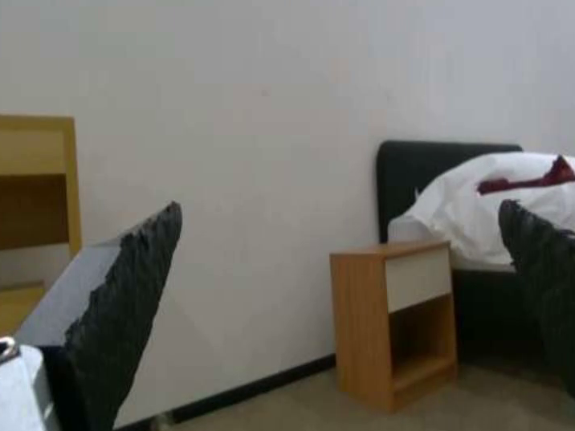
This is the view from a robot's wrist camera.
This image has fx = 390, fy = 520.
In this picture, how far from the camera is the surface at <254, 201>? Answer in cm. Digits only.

170.8

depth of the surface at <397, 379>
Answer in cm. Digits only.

143.7

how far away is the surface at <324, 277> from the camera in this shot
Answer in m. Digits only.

1.874

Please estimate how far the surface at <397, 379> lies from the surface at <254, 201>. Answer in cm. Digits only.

79.8

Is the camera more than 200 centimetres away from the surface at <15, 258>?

No

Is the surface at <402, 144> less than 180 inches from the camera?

Yes

